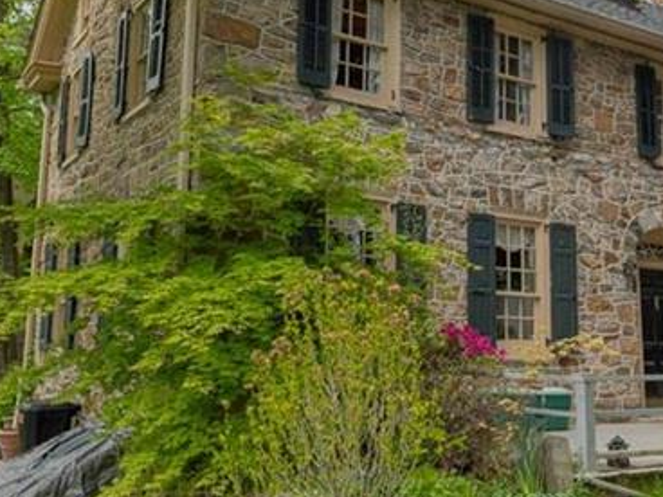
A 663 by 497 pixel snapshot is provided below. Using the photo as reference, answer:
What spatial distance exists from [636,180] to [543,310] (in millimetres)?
2325

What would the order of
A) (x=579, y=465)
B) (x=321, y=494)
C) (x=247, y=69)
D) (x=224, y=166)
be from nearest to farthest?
(x=321, y=494), (x=579, y=465), (x=224, y=166), (x=247, y=69)

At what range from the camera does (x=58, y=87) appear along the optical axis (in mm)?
14104

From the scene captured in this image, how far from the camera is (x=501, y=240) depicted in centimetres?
915

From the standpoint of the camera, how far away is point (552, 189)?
944 centimetres

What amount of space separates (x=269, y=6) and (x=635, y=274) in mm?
5395

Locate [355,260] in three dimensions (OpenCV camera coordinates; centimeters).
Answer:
(21, 9, 661)

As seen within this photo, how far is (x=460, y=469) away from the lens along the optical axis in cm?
548

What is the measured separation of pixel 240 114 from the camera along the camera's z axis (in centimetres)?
737

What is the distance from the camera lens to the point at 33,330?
13206mm

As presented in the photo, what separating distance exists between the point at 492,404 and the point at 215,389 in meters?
1.87

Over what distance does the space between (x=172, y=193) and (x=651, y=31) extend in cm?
663

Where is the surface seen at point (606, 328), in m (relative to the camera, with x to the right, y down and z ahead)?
(3.24, 0.93, 9.54)

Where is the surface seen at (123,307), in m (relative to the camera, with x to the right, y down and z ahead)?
(-1.52, 0.43, 6.30)

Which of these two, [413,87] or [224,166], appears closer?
[224,166]

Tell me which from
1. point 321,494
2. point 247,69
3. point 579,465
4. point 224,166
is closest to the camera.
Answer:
point 321,494

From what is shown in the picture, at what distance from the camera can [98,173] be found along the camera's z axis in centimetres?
1072

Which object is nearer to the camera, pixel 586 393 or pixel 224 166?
pixel 586 393

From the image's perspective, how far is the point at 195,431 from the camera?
5.68 m

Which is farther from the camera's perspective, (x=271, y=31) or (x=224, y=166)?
(x=271, y=31)

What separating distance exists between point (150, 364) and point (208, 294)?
1.94 ft

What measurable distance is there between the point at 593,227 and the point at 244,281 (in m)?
5.42

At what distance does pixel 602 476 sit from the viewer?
5510mm
